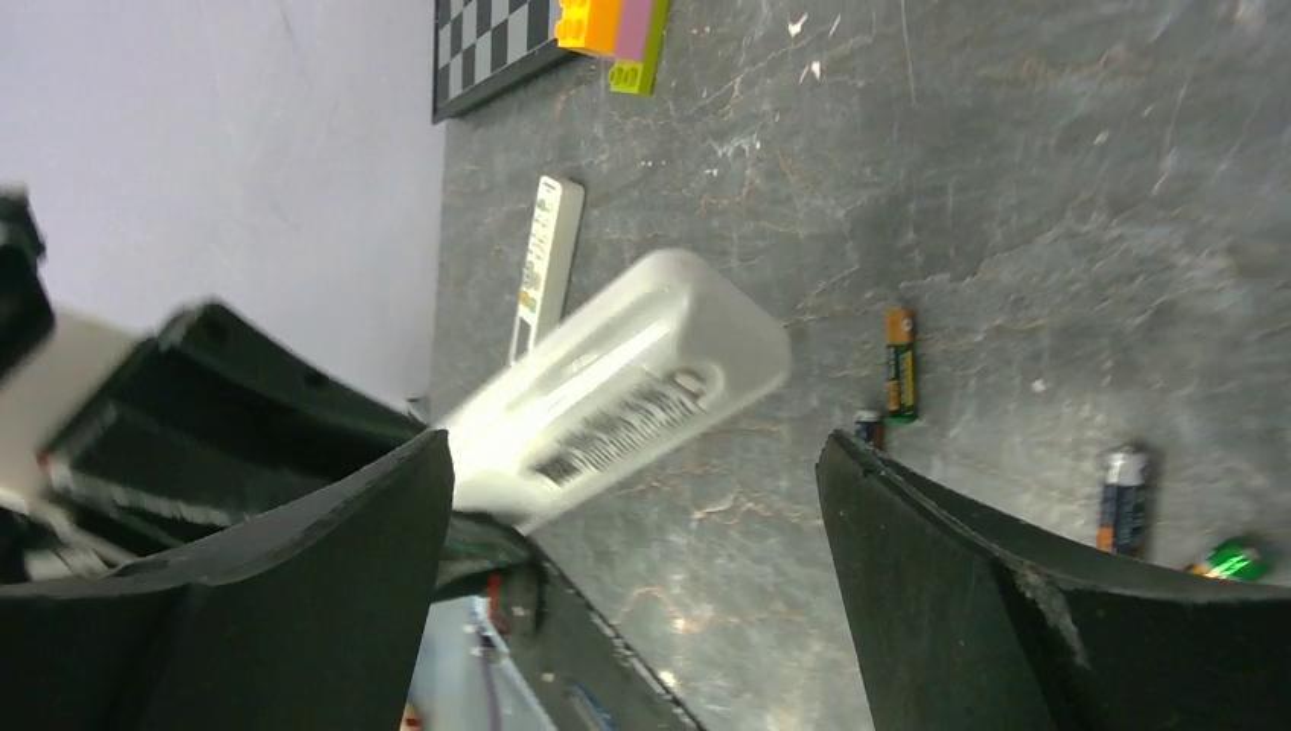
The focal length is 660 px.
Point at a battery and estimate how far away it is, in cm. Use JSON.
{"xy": [903, 407], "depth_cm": 24.1}
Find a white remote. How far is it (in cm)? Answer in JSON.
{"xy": [557, 206], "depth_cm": 44.0}
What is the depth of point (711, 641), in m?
0.344
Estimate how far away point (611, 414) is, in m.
0.162
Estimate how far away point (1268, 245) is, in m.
0.162
